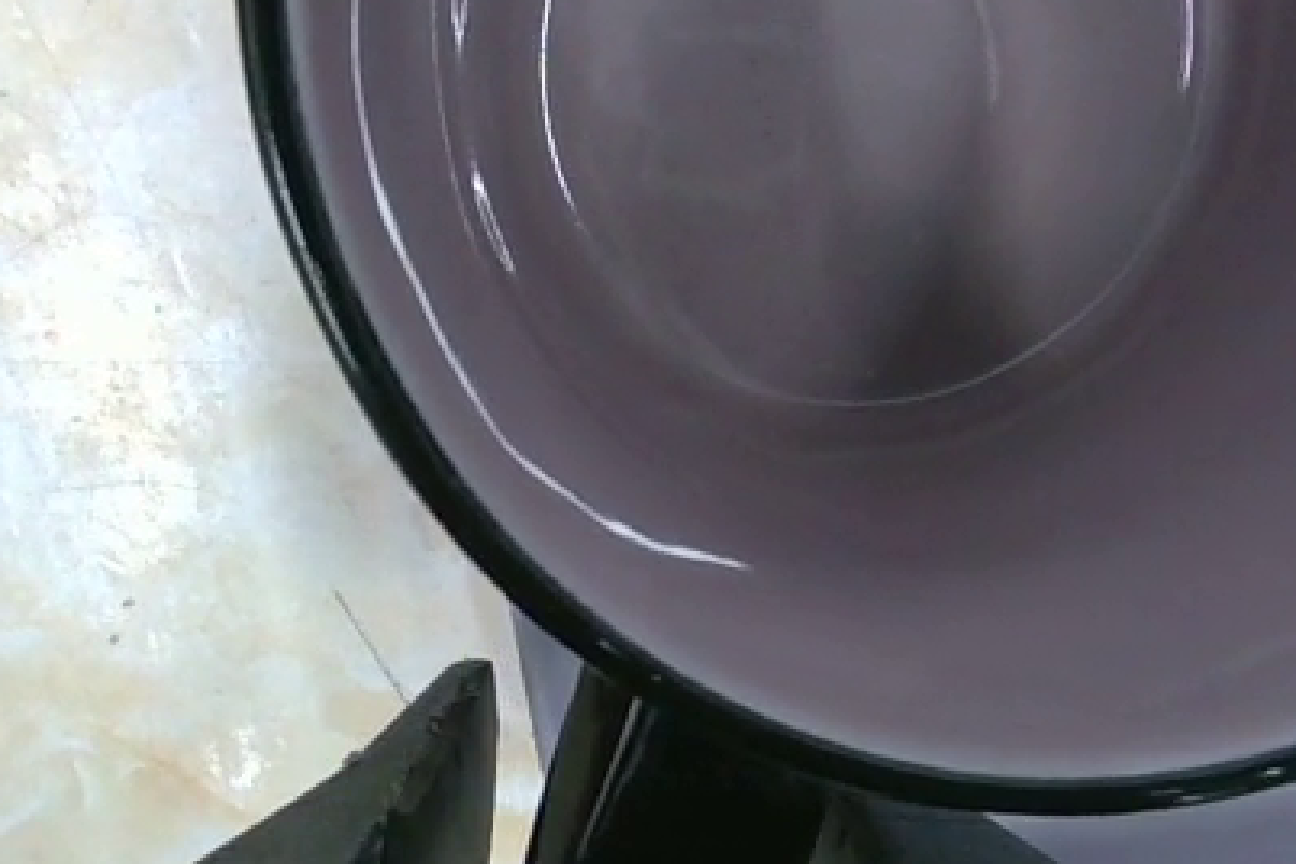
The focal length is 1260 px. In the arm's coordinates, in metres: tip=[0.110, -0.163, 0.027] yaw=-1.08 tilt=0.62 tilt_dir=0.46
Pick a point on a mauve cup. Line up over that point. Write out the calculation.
Mauve cup: at (984, 262)
Going straight down, the gripper lands at: (634, 702)
Offset right in the image ≈ 0.042 m
Offset up in the image ≈ 0.050 m
Image right, in the arm's axes = (cos(yaw), sin(yaw)) = (cos(-1.08), sin(-1.08)) = (0.471, -0.882)
Image up, in the arm's axes = (-sin(yaw), cos(yaw)) = (0.882, 0.471)
Move = offset right · image right + offset up · image up = 0.042 · (0.471, -0.882) + 0.050 · (0.882, 0.471) = (0.064, -0.013) m
Goal = tip + move = (0.110, -0.163) + (0.064, -0.013) = (0.174, -0.176) m
Distance to move = √(0.064² + (-0.013)²) = 0.065 m
Lined up already (within 0.02 m)? 0.065 ≥ 0.02, so no
